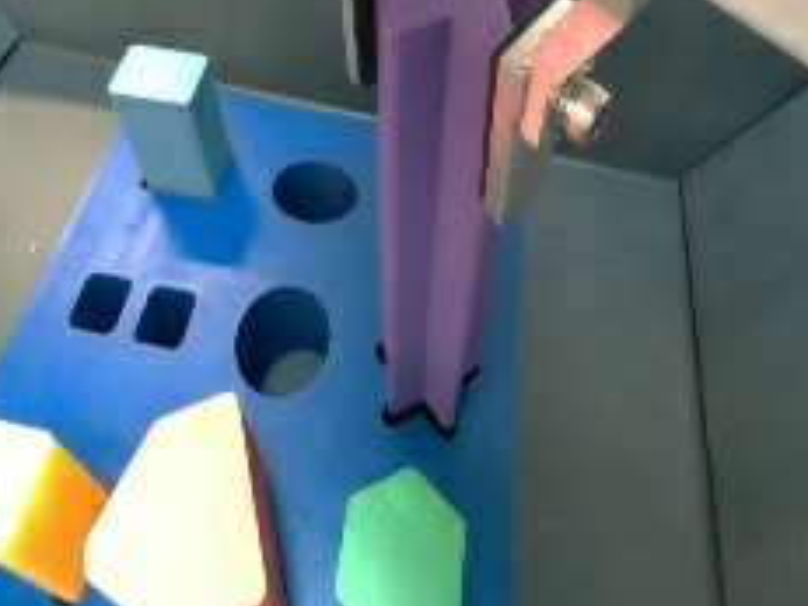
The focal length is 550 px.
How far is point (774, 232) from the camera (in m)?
0.297
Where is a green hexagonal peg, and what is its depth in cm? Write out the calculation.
Position in the image: (400, 565)
Endpoints: (337, 569), (463, 569)
Size in the image = 463 - 337 = 126 px
Actual size: about 3.7 cm
Distance = focal length * actual size / size in the image = 550 * 3.7 / 126 = 16.2 cm
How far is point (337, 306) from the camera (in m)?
0.257
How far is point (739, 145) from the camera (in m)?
0.338
